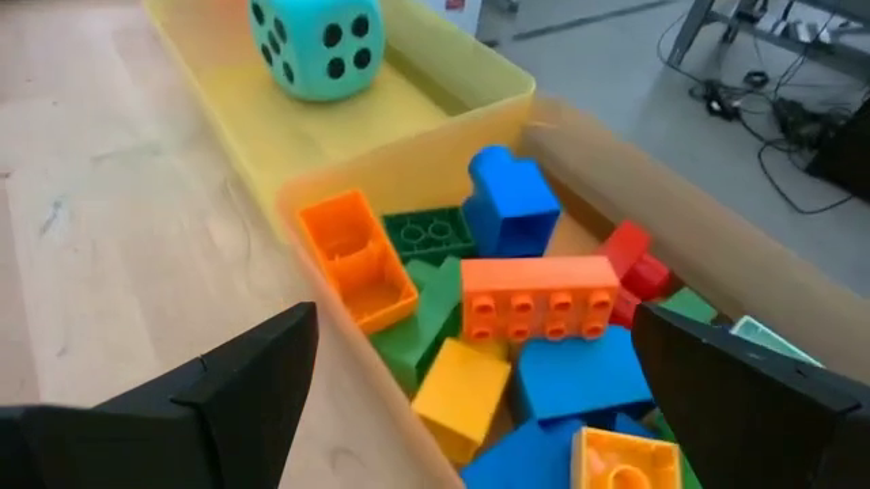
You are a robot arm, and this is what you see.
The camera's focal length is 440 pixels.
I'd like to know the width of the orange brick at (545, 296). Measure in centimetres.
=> 3.4 cm
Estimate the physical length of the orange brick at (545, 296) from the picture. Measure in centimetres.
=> 6.2 cm
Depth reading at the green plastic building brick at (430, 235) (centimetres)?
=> 25.0 cm
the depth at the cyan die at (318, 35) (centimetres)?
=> 31.7 cm
